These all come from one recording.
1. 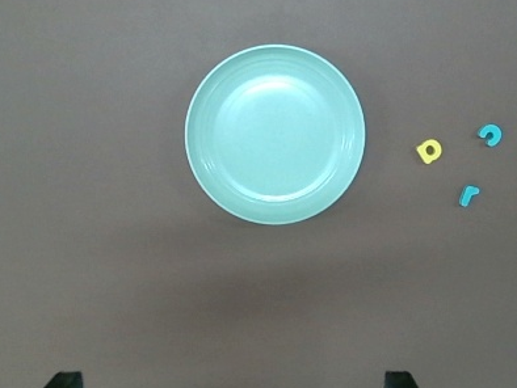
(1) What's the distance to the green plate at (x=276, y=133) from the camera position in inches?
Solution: 22.6
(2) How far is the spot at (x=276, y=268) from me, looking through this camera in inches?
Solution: 24.1
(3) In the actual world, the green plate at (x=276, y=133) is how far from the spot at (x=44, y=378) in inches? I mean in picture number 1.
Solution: 16.6
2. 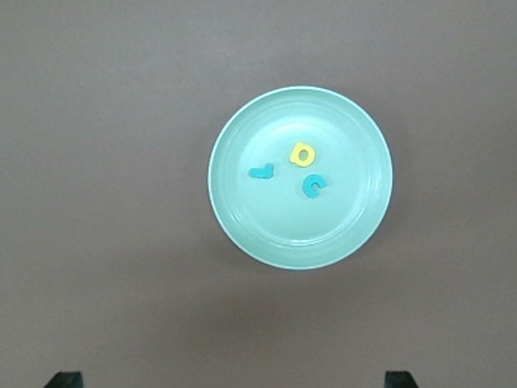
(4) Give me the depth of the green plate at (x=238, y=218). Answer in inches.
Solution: 22.0
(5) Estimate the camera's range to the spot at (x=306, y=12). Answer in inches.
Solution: 21.5
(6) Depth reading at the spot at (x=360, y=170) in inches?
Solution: 22.0
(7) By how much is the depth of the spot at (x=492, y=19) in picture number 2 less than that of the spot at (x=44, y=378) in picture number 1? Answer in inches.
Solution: 3.7
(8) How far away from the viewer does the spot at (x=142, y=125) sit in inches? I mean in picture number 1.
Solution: 22.9
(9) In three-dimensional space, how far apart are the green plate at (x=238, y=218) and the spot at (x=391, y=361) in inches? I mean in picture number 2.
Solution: 9.9
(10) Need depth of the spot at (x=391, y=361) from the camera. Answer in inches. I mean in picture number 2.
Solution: 23.5
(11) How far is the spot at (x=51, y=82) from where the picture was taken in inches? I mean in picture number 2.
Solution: 21.7
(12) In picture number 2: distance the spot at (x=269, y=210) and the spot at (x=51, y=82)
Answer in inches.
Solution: 10.8
